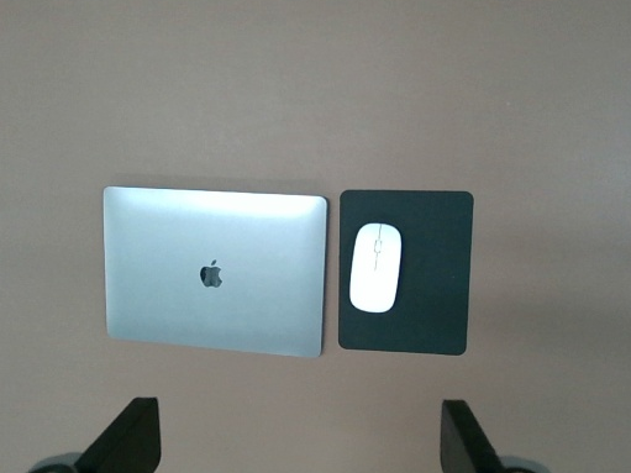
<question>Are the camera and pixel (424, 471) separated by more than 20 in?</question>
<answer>Yep</answer>
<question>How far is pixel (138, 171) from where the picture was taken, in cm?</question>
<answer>About 64.7 cm</answer>
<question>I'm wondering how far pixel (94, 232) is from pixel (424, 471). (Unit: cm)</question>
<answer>About 55.5 cm</answer>
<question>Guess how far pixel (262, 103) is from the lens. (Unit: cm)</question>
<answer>About 61.1 cm</answer>
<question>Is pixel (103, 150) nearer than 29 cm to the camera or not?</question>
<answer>Nope</answer>
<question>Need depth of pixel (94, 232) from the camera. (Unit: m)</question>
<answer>About 0.668 m</answer>
